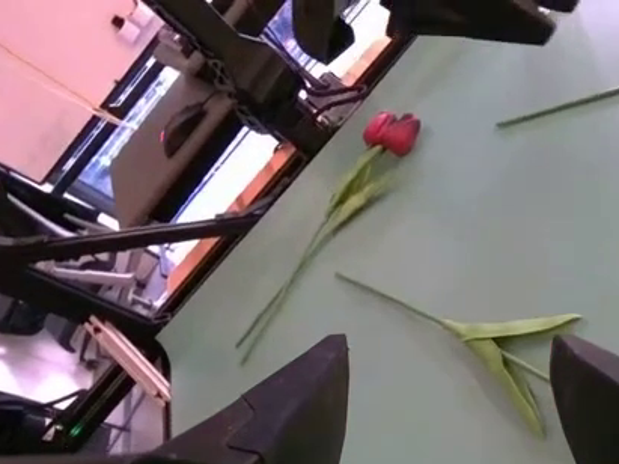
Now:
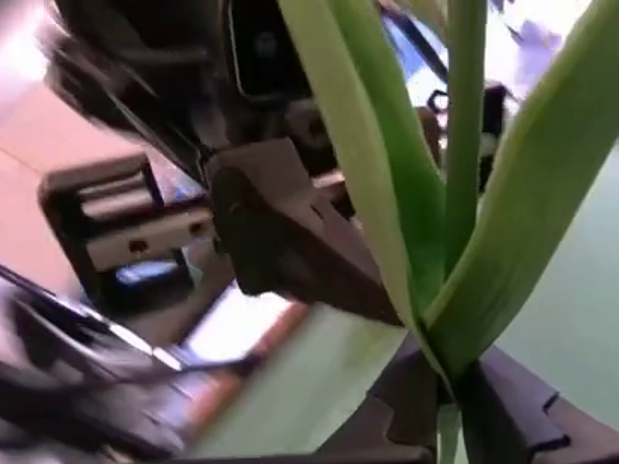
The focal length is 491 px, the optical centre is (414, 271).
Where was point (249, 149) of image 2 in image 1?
moved
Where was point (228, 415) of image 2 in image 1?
[211, 284]
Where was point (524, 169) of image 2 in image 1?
moved
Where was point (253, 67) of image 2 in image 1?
moved
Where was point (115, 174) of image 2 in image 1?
moved
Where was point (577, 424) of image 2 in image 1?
on the gripper
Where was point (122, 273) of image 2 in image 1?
moved
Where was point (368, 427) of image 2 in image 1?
on the gripper
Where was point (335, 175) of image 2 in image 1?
out of view
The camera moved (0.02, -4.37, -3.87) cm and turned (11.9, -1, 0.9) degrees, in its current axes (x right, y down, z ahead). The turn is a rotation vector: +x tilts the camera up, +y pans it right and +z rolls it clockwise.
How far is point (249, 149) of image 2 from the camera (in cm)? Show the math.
In image 1: it moved, so can't triangulate
Depth by eye ≈ 16.3 cm
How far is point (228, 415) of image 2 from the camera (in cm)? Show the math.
In image 1: (211, 284)
Lens distortion: small
Without the rotation = (211, 284) rotated by (-11.9, 1, -0.9) degrees = (216, 391)
Parallax in y = 391 - 415 = -24 px
Pixels from centre = 391 - 271 = 120 px
Depth = (focal length * move down - pixels from centre * move ahead) / parallax = (491 * (-4.37) - 120 * (-3.87)) / (-24) = (-2145.67 - (-464.4)) / (-24) = -1681.27 / (-24) = 70.1 cm
